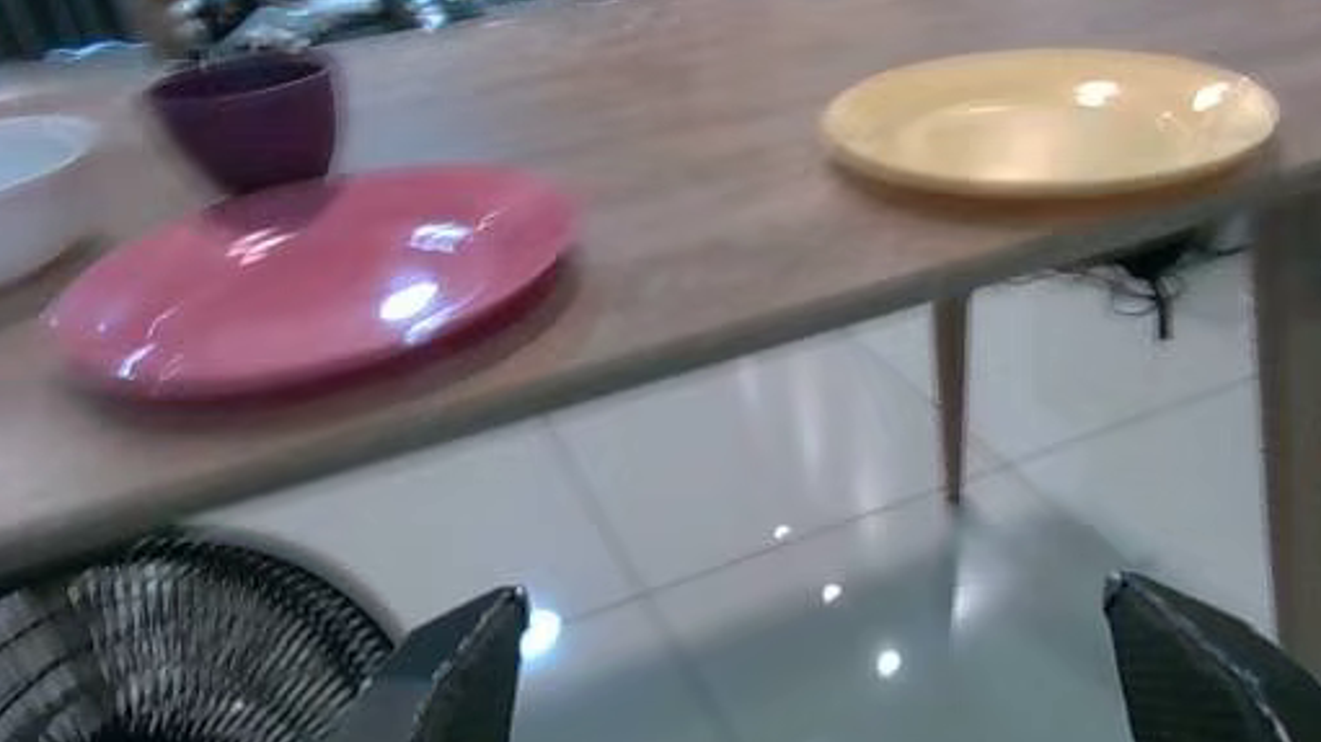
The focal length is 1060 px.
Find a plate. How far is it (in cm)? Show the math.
Pixel: (288, 288)
Endpoints: (60, 347), (575, 212)
Apparent size = √((575 - 60)² + (347 - 212)²) = 532 px
Real size ≈ 19.4 cm
Depth = focal length · real size / apparent size = 1060 · 19.4 / 532 = 38.7 cm
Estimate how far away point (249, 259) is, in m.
0.443
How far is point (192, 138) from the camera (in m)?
0.456
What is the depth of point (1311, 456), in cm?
66.7
